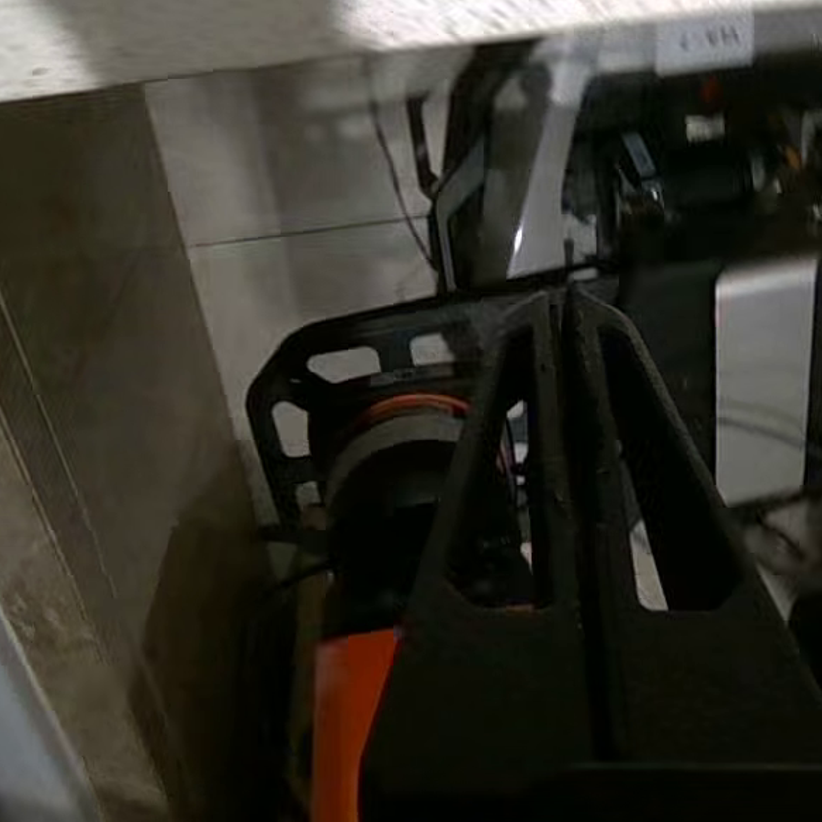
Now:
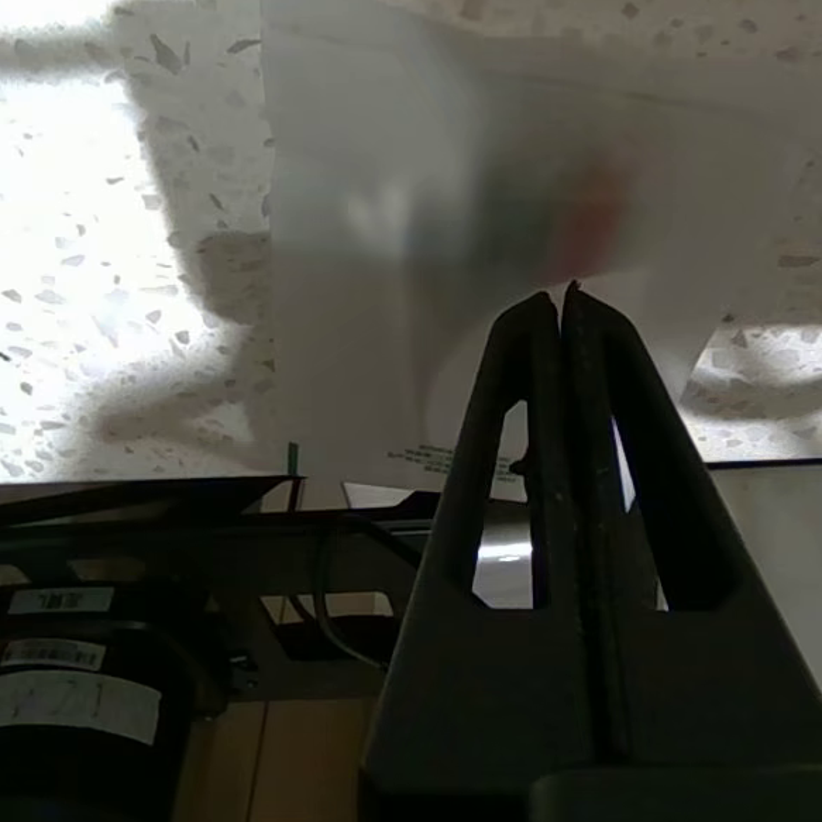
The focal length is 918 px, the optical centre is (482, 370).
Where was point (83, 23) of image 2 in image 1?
out of view
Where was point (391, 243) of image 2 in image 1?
out of view
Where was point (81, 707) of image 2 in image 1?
[444, 436]
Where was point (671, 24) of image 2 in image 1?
out of view
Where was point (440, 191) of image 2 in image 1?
out of view
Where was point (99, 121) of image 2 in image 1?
out of view
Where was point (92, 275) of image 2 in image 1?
out of view
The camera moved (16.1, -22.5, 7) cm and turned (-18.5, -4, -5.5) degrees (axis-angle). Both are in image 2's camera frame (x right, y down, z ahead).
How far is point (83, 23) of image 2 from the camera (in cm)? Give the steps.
In image 1: out of view, so can't triangulate
Estimated depth ≈ 10.9 cm
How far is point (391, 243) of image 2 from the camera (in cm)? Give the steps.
In image 1: out of view, so can't triangulate
Estimated depth ≈ 12.8 cm
